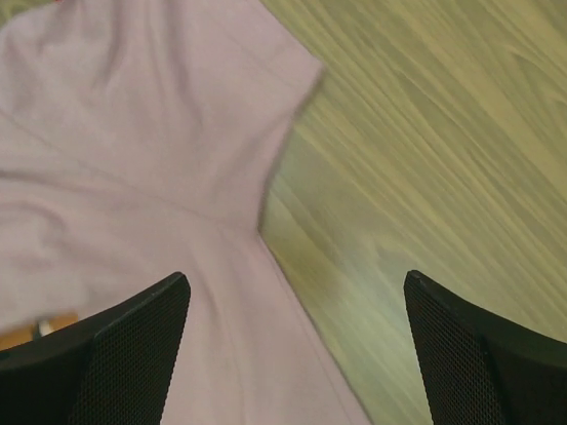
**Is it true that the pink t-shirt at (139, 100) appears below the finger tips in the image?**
No.

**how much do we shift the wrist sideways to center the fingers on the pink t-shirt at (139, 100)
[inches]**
That's 4.4in to the left.

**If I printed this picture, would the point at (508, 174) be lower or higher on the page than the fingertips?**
The point at (508, 174) is higher in the picture.

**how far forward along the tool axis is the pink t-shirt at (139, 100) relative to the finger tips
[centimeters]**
Still 16.7cm.

